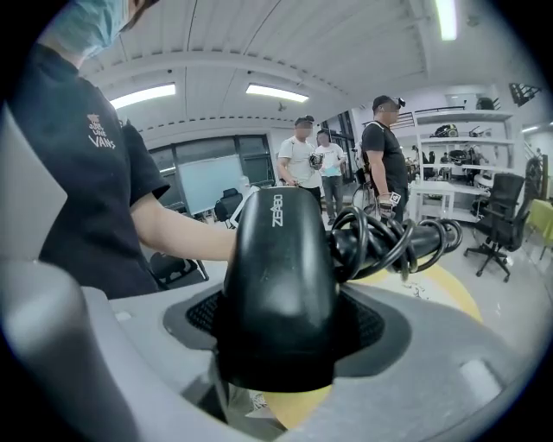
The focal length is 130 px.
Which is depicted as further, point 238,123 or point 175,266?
point 238,123

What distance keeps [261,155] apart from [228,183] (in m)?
1.348

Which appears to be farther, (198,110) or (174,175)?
(174,175)

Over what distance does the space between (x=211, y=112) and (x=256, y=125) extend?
4.261 feet

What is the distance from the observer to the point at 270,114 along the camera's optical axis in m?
3.046

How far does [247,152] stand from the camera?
361.8 centimetres

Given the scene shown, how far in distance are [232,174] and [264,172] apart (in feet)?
3.241

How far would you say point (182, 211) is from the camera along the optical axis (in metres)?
2.863

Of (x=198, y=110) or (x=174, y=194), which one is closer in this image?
(x=198, y=110)

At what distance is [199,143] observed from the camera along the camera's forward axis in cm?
292.9

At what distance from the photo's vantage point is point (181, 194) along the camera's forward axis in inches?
111.04

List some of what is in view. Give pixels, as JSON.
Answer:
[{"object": "barrel", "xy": [282, 277]}, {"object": "coiled cord", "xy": [390, 237]}]

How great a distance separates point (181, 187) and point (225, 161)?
135.7cm

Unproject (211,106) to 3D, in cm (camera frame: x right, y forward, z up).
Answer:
(-140.8, 206.3, 231.2)

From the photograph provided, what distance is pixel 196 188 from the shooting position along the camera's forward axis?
3009 mm

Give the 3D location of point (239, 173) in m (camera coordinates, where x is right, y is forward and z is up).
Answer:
(-1.119, 3.567, 1.247)

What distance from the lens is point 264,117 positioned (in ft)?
10.513

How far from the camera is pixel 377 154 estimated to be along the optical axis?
763 mm
